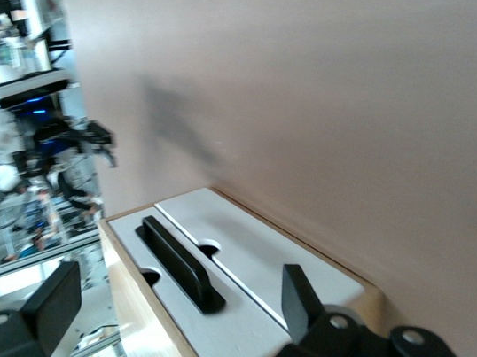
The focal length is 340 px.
(1) From the tips of the fingers, how far forward along the approach axis is the handle? Answer in a sentence.
Solution: Counting only the direction the gripper points, the handle is ahead of the jaw tips by 21.1 cm.
(2) The handle is on the left or the right of the end effector? Answer in a sentence.
Solution: To line up with the handle, the gripper must shift left.
